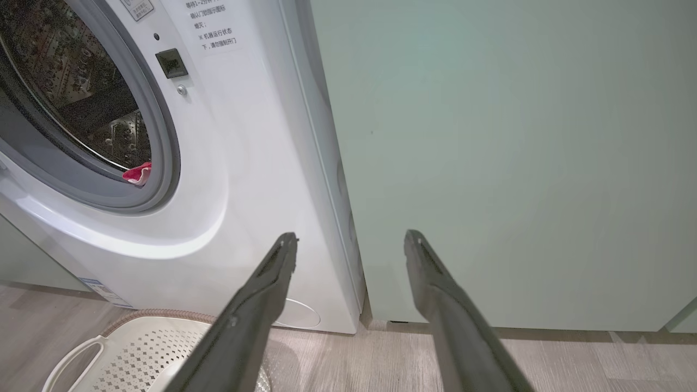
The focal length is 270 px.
The estimated distance from the surface at x=110, y=350 to the surface at x=235, y=96 is 51 cm.
The z-distance from the camera to the surface at x=396, y=52 is 19 cm.
The distance from the camera to the surface at x=382, y=332 is 50 cm.
Straight-line distance, the surface at x=296, y=285 to the surface at x=119, y=36: 35 cm.
Of the surface at x=192, y=234 and the surface at x=235, y=96, the one in front from the camera's view is the surface at x=235, y=96.
The straight-line distance between the surface at x=192, y=234 and the surface at x=382, y=332 is 38 cm.
The camera is separated from the surface at x=296, y=285 by 40 cm.
The surface at x=110, y=350 appears at a camera distance of 43 cm.
